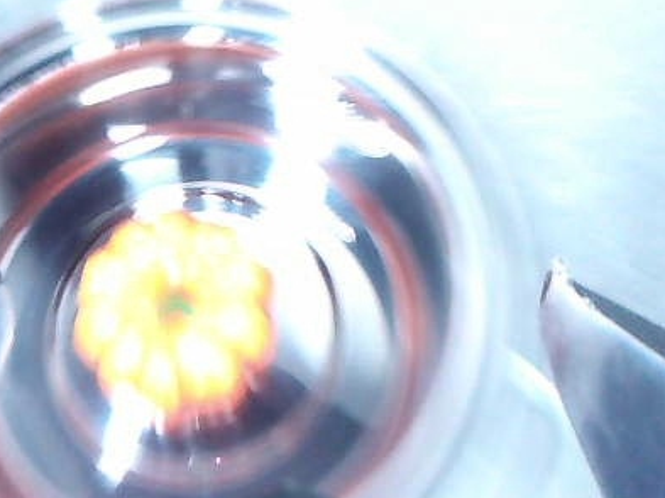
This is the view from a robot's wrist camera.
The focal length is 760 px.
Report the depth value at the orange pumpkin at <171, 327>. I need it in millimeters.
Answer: 276 millimeters
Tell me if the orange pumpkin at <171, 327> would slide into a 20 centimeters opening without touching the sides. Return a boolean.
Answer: true
